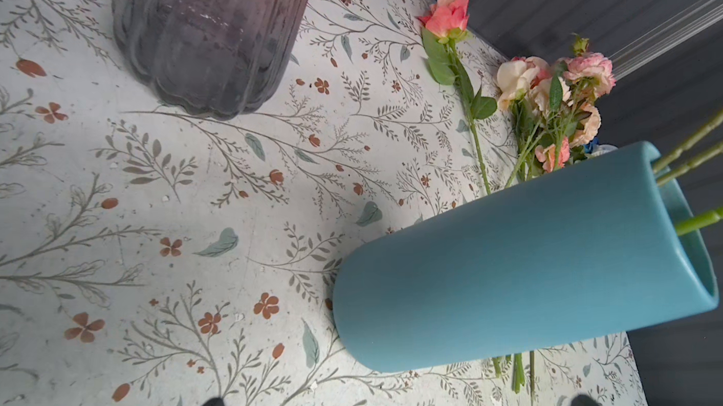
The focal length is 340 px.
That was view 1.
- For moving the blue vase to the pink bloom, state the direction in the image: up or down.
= up
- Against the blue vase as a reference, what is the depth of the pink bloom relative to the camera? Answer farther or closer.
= farther
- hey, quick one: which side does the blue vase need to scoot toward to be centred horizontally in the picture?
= left
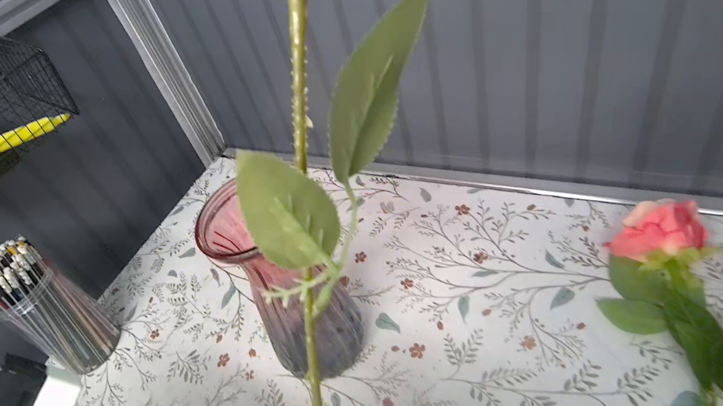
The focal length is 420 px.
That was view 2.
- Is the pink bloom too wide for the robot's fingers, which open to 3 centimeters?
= Yep
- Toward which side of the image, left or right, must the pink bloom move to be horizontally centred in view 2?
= left
